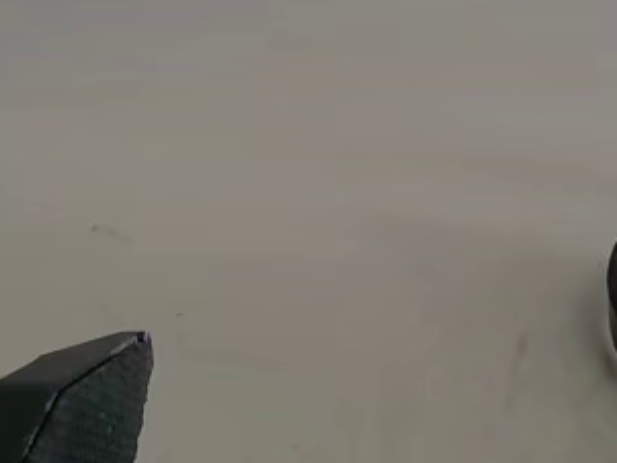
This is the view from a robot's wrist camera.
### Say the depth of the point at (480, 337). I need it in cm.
It's roughly 20.5 cm from the lens.

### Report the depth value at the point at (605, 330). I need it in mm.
205 mm or so.

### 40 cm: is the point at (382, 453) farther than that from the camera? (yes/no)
No

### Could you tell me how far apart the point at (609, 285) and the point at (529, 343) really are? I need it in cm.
roughly 2.4 cm

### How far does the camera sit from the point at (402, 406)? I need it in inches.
Its depth is about 7.3 in.

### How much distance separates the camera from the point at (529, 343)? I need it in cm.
It's about 20.3 cm away.

